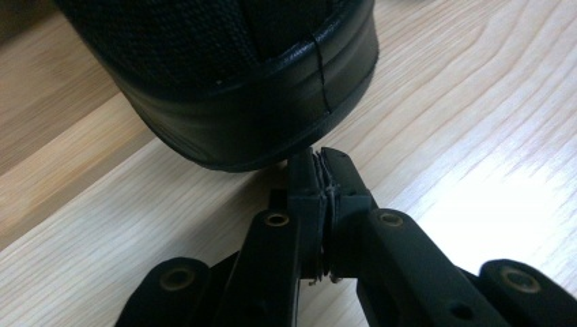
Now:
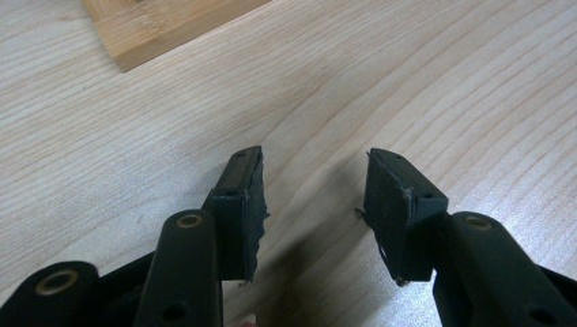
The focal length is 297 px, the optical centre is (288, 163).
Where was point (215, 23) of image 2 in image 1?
[73, 193]
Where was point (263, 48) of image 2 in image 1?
[127, 217]
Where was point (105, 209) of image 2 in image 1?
out of view
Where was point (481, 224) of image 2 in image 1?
on the gripper
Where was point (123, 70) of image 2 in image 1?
out of view
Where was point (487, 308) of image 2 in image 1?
on the gripper
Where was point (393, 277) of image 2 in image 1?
on the gripper
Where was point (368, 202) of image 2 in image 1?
on the gripper
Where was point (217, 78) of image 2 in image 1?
[78, 262]
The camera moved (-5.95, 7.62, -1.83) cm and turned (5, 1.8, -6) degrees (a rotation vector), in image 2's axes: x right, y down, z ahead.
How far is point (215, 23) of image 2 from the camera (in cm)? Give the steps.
Same point in image 1: (73, 193)
Lens distortion: small
Corrected for the turn = (73, 193) rotated by (-5, -1.8, 6) degrees = (53, 196)
Parallax in y = 196 - 23 = 173 px
Pixels from centre = 196 - 163 = 33 px
Depth = (focal length * move down - pixels from centre * move ahead) / parallax = (297 * 7.62 - 33 * (-1.83)) / 173 = (2263.14 - (-60.39)) / 173 = 2323.53 / 173 = 13.4 cm
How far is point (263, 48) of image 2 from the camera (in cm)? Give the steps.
Same point in image 1: (127, 217)
Lens distortion: small
Corrected for the turn = (127, 217) rotated by (-5, -1.8, 6) degrees = (105, 227)
Parallax in y = 227 - 48 = 179 px
Pixels from centre = 227 - 163 = 64 px
Depth = (focal length * move down - pixels from centre * move ahead) / parallax = (297 * 7.62 - 64 * (-1.83)) / 179 = (2263.14 - (-117.12)) / 179 = 2380.26 / 179 = 13.3 cm
